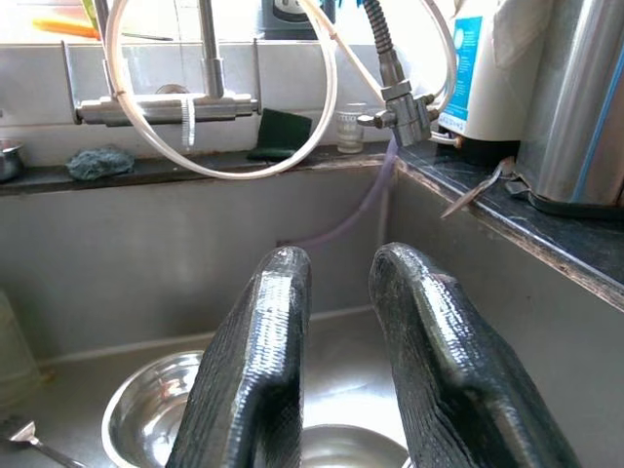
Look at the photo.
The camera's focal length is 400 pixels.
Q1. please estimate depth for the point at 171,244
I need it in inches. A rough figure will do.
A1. 18 in

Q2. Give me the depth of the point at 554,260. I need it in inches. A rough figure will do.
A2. 10 in

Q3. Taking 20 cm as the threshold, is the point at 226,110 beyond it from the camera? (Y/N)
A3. Y

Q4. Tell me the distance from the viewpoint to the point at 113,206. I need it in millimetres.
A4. 423 mm

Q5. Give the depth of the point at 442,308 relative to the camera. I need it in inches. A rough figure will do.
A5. 3 in

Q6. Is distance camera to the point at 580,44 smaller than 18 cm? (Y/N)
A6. N

